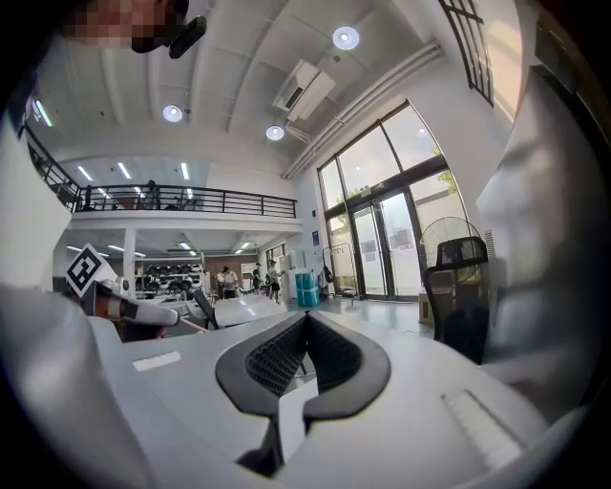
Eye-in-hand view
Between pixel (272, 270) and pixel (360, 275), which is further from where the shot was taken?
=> pixel (272, 270)
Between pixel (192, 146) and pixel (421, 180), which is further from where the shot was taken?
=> pixel (192, 146)
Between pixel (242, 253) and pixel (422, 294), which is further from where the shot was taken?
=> pixel (242, 253)
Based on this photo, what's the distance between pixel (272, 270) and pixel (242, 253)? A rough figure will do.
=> about 2.6 meters
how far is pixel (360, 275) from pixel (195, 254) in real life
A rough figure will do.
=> about 7.2 meters
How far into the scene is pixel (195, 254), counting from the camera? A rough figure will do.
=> about 5.9 meters
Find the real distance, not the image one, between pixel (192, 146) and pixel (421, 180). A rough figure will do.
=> about 6.7 meters
